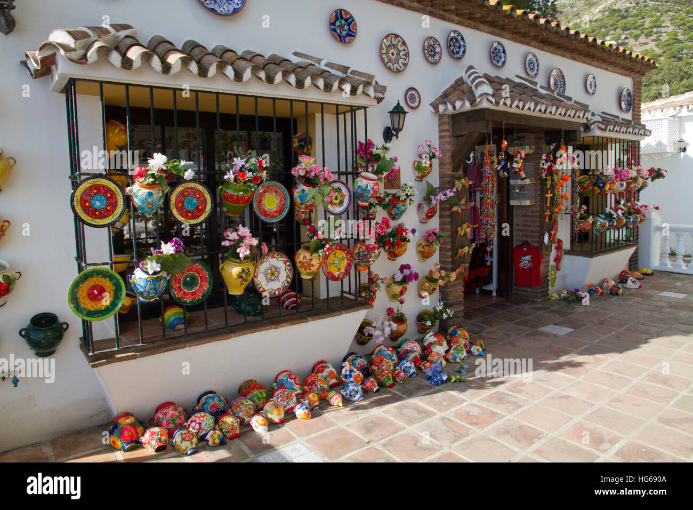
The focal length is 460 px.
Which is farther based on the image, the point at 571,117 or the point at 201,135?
the point at 571,117

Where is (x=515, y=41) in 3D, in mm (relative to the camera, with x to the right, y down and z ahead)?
(2545, -3202, 6910)

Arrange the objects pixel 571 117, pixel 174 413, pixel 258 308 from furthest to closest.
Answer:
pixel 571 117 > pixel 258 308 > pixel 174 413

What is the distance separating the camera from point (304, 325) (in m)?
4.33

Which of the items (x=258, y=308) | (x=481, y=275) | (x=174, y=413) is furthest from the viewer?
(x=481, y=275)

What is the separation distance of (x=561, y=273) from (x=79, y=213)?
25.3ft

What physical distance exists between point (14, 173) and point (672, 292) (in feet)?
31.7

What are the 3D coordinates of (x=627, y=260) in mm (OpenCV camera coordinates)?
(5639, 102, 9234)

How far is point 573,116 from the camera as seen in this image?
6598 millimetres

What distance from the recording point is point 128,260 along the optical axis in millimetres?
3545

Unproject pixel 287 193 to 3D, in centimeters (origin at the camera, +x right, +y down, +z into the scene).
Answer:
(-54, -56, 421)

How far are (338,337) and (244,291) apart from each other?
116 cm

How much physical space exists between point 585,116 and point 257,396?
240 inches

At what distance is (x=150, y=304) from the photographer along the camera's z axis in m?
4.43

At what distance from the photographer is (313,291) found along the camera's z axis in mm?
4840

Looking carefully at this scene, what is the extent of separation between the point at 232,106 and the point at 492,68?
402 cm

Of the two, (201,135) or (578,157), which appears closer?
(201,135)

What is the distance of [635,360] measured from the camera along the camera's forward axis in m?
5.09

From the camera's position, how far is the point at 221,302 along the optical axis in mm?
4840

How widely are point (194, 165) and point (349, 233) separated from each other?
1715 millimetres

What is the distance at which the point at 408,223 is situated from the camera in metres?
5.71

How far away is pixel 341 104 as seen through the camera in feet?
14.8

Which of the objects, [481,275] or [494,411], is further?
[481,275]
